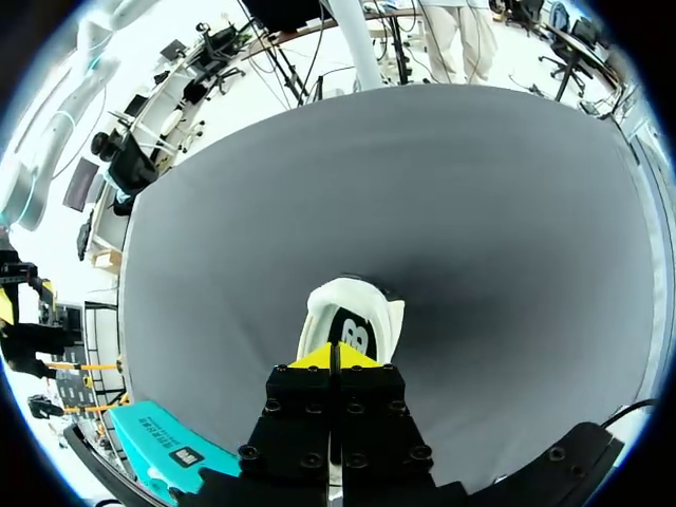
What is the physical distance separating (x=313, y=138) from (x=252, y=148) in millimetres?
133

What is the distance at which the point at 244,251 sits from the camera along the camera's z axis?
32.8 centimetres

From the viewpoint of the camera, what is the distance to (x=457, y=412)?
0.193 metres

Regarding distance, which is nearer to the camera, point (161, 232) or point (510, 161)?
point (510, 161)

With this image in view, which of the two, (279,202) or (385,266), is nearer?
(385,266)

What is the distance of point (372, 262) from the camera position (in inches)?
10.40

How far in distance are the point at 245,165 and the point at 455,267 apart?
15.32 inches

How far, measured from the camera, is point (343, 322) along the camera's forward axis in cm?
21.5

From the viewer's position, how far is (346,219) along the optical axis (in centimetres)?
28.5

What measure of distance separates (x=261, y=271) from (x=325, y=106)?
0.317m

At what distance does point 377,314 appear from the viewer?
155mm

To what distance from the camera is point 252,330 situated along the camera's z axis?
296mm

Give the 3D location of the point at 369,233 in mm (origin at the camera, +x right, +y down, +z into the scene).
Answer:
(41, -31, 273)

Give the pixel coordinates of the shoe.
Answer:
[355,313]

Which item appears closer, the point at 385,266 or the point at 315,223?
the point at 385,266

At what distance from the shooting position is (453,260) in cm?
23.5

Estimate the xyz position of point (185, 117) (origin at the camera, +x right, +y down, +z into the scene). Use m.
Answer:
(-2.293, -2.148, 2.293)

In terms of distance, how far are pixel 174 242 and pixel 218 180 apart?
17.3 cm
